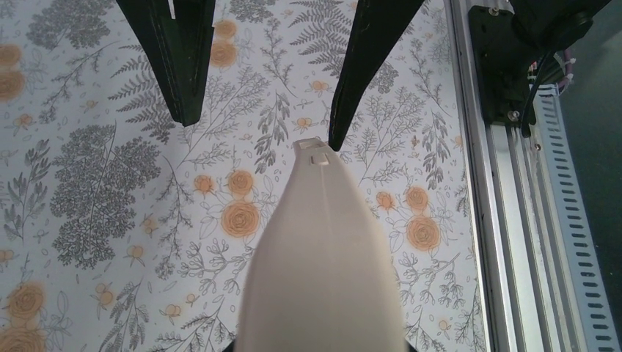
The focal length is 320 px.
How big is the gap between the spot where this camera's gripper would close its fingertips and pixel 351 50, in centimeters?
8.4

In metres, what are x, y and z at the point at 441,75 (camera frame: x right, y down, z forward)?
(0.180, -0.138, 0.438)

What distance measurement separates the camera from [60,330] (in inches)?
11.10

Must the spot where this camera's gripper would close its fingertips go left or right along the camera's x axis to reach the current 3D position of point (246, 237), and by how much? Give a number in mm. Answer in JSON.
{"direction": "left", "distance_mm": 70}

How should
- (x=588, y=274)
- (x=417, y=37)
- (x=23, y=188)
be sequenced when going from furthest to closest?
(x=417, y=37), (x=588, y=274), (x=23, y=188)

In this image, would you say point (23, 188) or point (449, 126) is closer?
point (23, 188)

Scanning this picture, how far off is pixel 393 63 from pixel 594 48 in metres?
0.336

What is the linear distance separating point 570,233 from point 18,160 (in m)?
0.622

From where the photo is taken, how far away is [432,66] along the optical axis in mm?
442

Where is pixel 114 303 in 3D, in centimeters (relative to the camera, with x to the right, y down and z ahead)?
(-18.5, 12.0, 29.5)

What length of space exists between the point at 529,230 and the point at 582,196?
0.094m

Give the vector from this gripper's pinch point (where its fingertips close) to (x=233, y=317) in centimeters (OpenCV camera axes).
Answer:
(-7.7, 10.3, 20.9)

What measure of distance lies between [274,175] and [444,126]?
0.230 meters

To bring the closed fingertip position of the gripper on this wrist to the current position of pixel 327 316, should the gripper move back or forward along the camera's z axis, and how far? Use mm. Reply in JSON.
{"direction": "back", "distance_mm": 39}

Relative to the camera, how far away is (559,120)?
1.424 ft

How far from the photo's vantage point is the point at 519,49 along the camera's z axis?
1.277 ft

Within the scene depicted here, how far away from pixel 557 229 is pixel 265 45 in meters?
0.429

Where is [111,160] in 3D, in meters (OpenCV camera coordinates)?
(-0.216, -0.016, 0.339)

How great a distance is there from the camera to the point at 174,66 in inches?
5.34

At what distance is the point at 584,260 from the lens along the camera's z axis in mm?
368

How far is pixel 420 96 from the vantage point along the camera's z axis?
421 millimetres

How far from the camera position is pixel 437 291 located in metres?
0.338

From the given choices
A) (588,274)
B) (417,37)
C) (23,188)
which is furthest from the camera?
(417,37)

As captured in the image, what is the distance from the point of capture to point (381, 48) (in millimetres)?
114

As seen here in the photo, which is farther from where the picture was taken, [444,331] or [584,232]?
[584,232]

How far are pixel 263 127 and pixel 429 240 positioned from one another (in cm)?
23.0

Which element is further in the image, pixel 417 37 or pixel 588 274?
pixel 417 37
